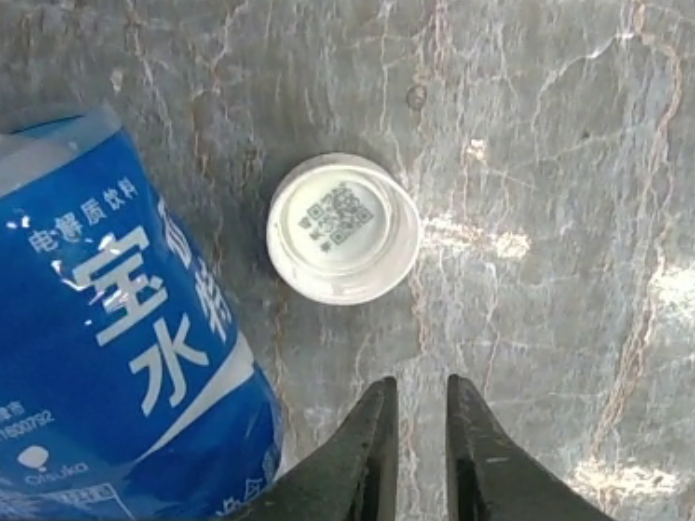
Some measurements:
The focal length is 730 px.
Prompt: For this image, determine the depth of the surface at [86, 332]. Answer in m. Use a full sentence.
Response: Measured from the camera, the surface at [86, 332] is 0.100 metres away.

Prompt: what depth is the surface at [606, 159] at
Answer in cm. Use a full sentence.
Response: The distance between the lens and the surface at [606, 159] is 16.5 centimetres.

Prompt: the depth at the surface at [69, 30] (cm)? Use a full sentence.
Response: The surface at [69, 30] has a depth from the camera of 14.1 centimetres.

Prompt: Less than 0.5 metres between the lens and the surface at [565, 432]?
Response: Yes

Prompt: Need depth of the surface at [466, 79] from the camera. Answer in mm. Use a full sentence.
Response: Relative to the camera, the surface at [466, 79] sits at a depth of 154 millimetres.

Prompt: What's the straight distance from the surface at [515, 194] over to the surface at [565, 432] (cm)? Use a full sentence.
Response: The vector from the surface at [515, 194] to the surface at [565, 432] has a length of 7.2 centimetres.

